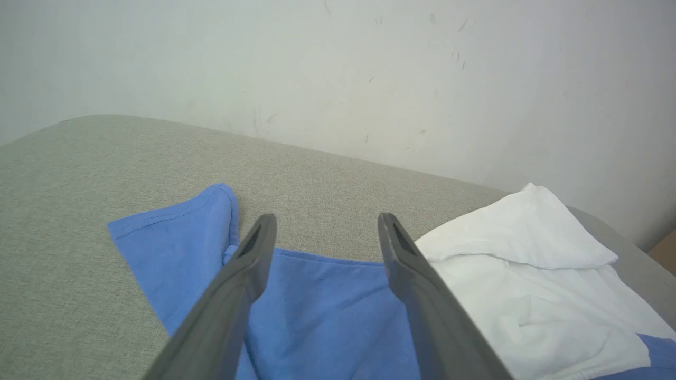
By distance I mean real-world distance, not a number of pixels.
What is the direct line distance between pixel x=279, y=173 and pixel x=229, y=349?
30.1cm.
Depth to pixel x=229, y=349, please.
6.0cm.
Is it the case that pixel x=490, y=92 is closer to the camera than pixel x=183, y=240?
Nope.
